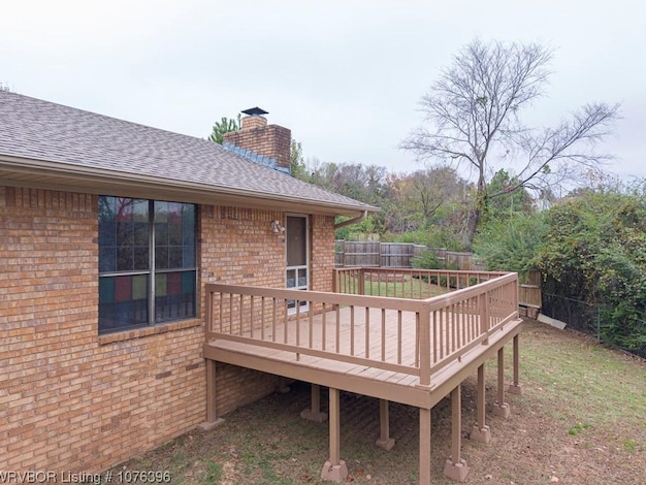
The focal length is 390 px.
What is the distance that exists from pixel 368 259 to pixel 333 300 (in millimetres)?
16029

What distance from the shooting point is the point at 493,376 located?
8.03 m

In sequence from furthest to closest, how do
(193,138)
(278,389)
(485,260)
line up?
(485,260) > (193,138) > (278,389)

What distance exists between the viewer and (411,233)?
871 inches

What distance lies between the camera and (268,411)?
20.7 feet

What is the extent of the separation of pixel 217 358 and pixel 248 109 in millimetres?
6696

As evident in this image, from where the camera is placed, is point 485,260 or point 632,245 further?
point 485,260

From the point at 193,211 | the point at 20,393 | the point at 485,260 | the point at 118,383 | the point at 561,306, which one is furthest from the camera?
the point at 485,260

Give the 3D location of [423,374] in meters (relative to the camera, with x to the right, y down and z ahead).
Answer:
(1.03, 1.35, 4.04)

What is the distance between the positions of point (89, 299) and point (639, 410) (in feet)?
28.2

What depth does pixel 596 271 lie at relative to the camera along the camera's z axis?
10186mm

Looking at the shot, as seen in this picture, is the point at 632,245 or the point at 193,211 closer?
the point at 193,211

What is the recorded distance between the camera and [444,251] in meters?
18.0

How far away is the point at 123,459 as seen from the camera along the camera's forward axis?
4.77 m

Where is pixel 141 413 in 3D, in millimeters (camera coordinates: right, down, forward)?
(-2293, 2161, 4958)

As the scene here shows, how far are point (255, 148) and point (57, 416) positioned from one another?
7.05 m

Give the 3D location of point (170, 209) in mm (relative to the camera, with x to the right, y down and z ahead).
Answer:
(-2071, -441, 5337)

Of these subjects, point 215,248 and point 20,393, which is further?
point 215,248

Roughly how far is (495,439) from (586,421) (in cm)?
175

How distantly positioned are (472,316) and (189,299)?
13.0 feet

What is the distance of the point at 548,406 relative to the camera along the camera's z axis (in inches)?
265

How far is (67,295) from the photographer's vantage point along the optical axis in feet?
14.0

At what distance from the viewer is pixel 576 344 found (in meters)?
10.6
